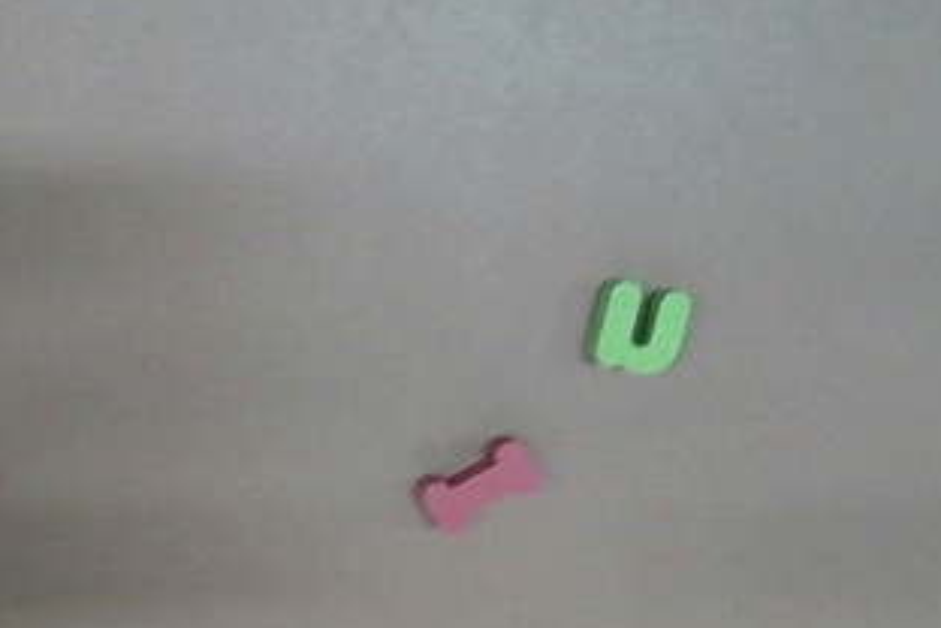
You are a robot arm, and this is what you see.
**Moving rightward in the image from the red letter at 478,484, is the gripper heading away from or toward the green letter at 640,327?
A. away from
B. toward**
B. toward

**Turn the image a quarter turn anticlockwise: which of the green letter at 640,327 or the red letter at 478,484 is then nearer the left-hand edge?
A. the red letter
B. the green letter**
B. the green letter

